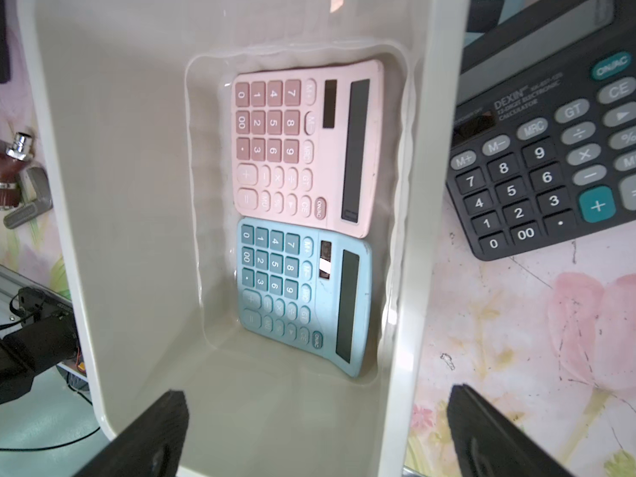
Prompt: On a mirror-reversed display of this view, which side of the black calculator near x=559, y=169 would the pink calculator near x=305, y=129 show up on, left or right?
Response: right

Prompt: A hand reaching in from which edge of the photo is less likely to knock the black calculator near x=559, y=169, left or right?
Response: left

